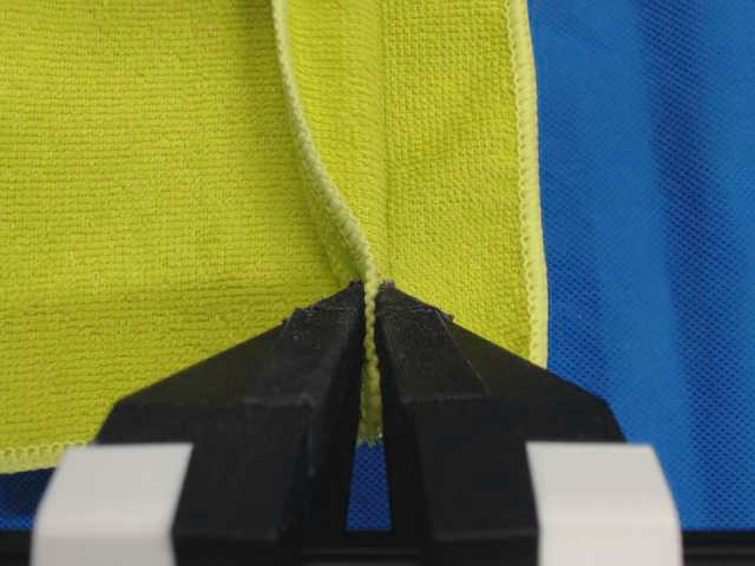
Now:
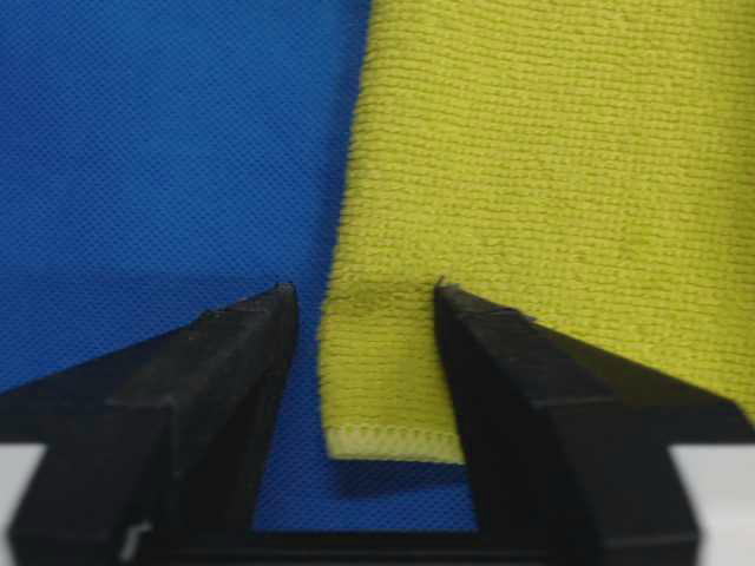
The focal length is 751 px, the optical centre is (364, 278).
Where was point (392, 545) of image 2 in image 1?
on the gripper
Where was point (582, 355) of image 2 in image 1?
on the gripper
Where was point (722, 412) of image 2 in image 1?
on the gripper
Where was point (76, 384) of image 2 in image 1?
on the gripper
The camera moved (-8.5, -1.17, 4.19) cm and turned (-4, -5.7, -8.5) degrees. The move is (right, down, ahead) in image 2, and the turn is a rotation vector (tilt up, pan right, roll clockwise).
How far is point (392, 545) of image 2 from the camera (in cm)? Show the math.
Match in image 1: it moves with the camera, so can't triangulate
Estimated depth ≈ 7.4 cm
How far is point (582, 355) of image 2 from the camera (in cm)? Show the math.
Match in image 1: it moves with the camera, so can't triangulate
Estimated depth ≈ 10.0 cm
